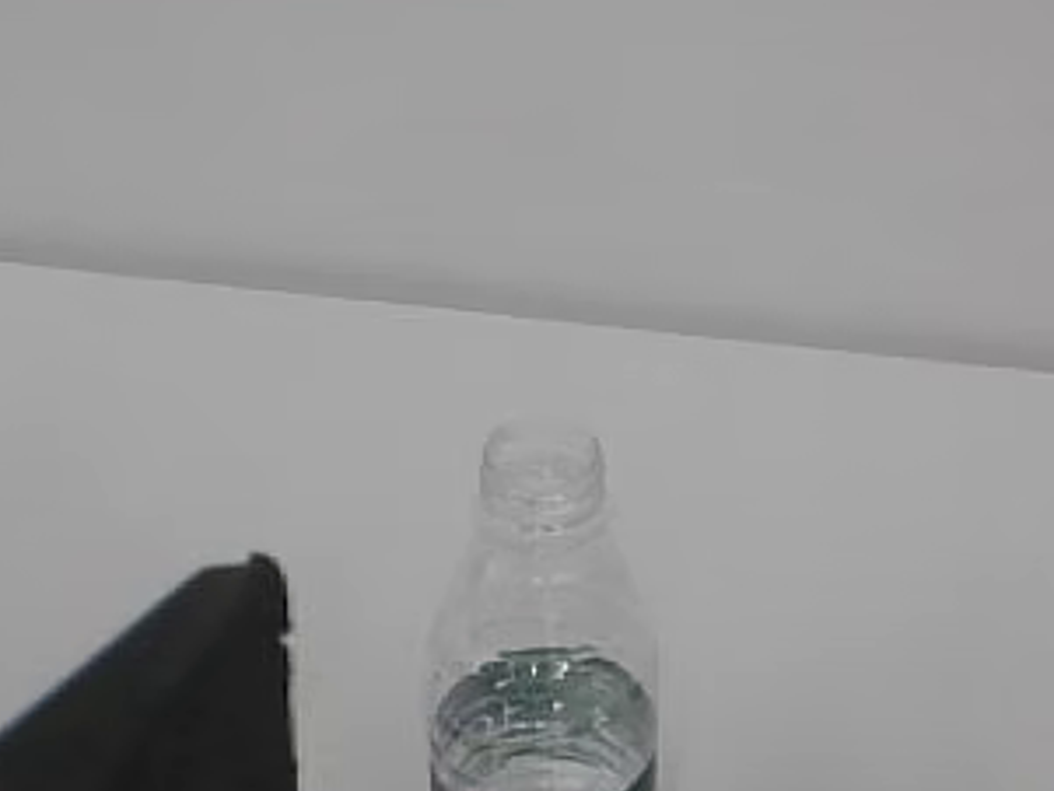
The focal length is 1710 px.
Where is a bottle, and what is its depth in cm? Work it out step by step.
Pixel: (544, 649)
Edges: (428, 714), (653, 714)
Span in pixels = 653 - 428 = 225 px
True span: about 5.6 cm
Distance = focal length * true span / span in pixels = 1710 * 5.6 / 225 = 42.6 cm
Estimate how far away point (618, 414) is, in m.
0.690
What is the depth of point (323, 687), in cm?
56.3
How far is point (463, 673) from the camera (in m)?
0.422
